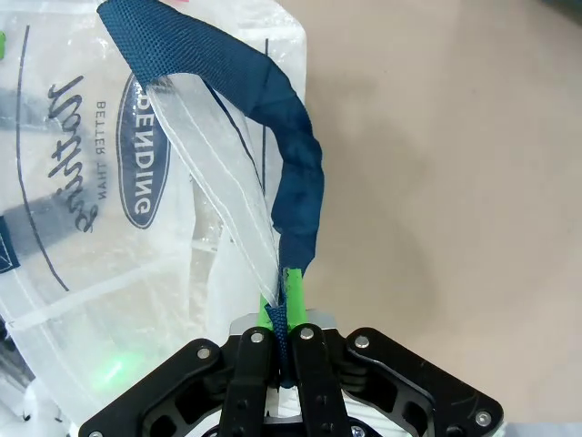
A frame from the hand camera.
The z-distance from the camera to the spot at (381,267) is 0.34 meters.
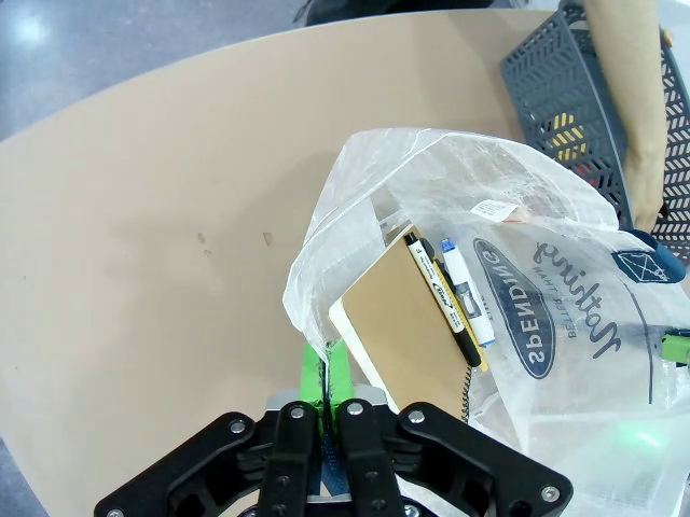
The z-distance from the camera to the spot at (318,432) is 0.10 meters.
